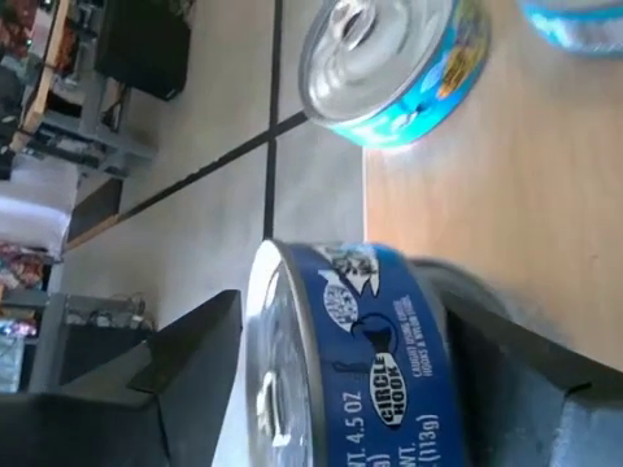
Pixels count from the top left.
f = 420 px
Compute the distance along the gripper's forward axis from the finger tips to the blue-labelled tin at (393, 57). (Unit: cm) 8.5 cm
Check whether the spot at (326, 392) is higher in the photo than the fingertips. no
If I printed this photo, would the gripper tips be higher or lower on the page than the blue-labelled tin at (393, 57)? lower
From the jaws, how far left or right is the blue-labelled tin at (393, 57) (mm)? 27 mm to the right
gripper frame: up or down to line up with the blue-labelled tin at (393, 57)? up
